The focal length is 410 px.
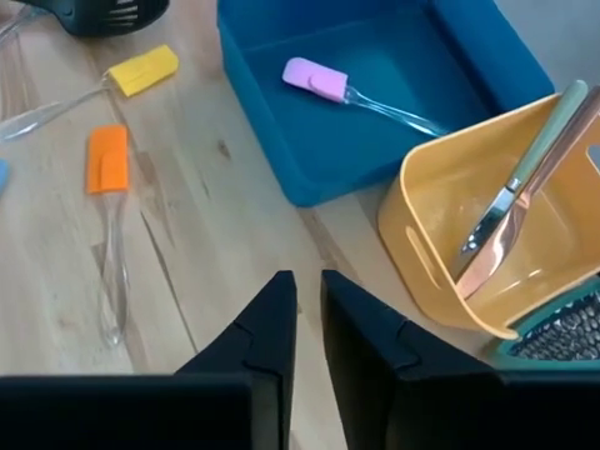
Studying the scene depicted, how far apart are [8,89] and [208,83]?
0.553ft

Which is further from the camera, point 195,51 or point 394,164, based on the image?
point 195,51

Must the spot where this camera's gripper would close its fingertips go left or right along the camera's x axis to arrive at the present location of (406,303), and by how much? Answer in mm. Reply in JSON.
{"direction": "right", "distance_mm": 84}

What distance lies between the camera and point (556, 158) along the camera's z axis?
1.115 ft

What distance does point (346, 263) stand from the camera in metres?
0.342

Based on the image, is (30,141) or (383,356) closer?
(383,356)

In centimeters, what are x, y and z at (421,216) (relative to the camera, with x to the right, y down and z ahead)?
(10.8, -0.7, 36.9)

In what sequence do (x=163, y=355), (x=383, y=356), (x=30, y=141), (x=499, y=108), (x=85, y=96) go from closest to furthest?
(x=383, y=356) → (x=163, y=355) → (x=30, y=141) → (x=85, y=96) → (x=499, y=108)

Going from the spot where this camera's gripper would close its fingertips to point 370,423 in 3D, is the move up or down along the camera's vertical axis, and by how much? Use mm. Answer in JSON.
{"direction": "down", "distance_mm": 17}

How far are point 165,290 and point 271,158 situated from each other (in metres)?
0.136

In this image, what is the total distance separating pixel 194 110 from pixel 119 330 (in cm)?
19.5

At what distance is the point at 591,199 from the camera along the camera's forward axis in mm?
368

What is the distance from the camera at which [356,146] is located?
379 millimetres

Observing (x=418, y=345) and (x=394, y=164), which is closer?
(x=418, y=345)

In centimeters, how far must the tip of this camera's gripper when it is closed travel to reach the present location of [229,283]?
21.7

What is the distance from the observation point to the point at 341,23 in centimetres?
41.9

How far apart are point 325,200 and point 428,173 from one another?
93mm

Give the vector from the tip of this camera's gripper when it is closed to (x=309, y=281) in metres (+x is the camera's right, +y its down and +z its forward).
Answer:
(0.003, 0.028, 0.220)

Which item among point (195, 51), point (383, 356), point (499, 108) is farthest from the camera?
point (499, 108)

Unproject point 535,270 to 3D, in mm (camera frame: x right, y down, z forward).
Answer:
(210, 41, 374)

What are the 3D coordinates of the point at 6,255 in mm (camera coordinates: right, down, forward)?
(-217, 23, 286)

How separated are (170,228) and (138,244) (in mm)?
28

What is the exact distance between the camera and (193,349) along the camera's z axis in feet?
0.969

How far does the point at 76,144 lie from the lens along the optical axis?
0.324m

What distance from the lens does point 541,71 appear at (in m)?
0.367

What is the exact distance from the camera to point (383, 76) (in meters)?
0.412

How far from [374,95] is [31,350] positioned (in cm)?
36.1
